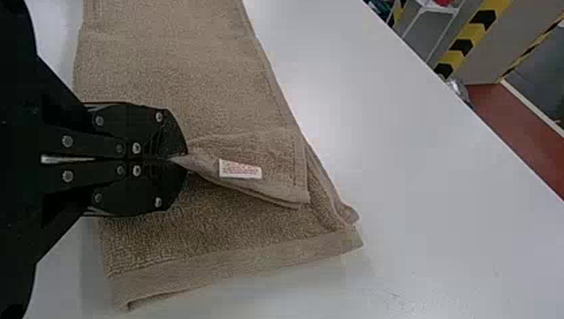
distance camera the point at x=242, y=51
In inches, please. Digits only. 13.3
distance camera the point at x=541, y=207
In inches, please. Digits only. 11.8
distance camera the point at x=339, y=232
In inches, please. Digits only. 8.5
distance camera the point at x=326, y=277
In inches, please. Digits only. 7.8
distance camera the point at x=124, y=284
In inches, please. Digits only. 6.4
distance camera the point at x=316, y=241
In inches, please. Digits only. 8.3
